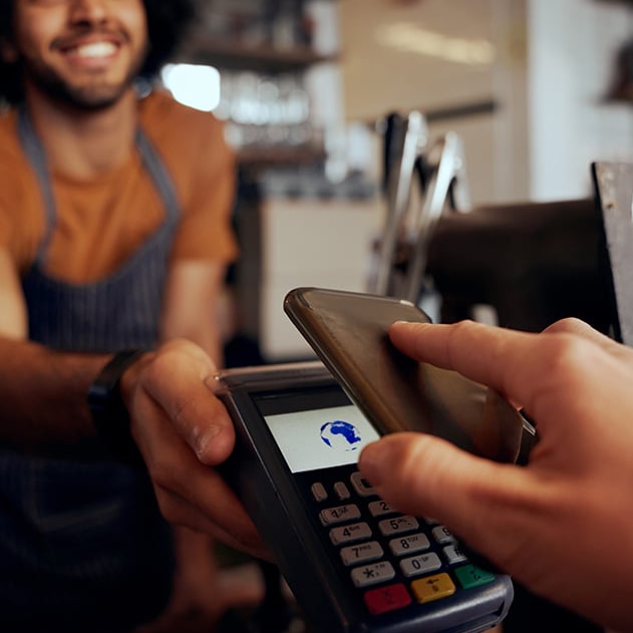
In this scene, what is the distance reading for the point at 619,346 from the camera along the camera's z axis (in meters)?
0.28

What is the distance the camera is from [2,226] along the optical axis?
95cm

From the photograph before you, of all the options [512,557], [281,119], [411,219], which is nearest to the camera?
[512,557]

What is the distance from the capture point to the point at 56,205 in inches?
41.5

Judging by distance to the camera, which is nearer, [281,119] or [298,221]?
[298,221]

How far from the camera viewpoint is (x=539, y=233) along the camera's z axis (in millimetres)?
496

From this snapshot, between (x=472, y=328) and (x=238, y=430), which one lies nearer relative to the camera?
(x=472, y=328)

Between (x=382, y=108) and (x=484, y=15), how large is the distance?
0.70 m

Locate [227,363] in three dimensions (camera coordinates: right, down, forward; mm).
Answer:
(-209, 110, 1754)

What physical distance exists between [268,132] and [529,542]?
2.52 metres

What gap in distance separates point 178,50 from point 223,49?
1410mm

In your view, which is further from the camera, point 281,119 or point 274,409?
point 281,119

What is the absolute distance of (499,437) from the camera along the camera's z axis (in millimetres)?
291

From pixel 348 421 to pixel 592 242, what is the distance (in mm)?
202

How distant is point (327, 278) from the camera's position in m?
1.91

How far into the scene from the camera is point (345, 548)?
310mm

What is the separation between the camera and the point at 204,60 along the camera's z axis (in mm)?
3168

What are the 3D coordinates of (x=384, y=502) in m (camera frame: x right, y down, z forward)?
(0.03, 0.08, 0.34)

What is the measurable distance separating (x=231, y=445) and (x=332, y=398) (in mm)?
70

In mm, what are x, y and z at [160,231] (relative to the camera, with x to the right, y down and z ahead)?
(-238, -130, 1141)

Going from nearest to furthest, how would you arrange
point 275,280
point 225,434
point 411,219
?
point 225,434
point 411,219
point 275,280

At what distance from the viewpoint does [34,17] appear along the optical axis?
1017 mm

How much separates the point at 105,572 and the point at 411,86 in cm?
263
